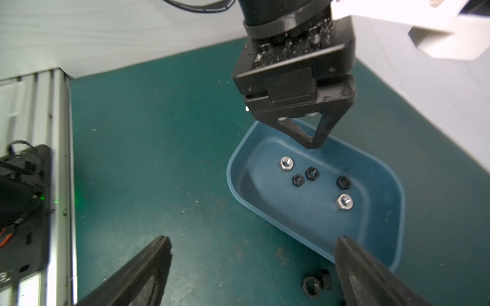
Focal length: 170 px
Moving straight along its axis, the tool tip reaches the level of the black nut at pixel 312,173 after 20.8 cm.
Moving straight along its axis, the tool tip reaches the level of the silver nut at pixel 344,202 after 17.2 cm.
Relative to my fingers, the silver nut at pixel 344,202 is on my right.
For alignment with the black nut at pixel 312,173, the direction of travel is right.
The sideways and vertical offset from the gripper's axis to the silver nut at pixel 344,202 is 16.6 cm to the right and 12.6 cm down.
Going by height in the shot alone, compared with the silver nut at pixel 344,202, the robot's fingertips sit lower.
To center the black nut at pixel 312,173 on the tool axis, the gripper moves 11.6 cm to the right and 9.4 cm down.
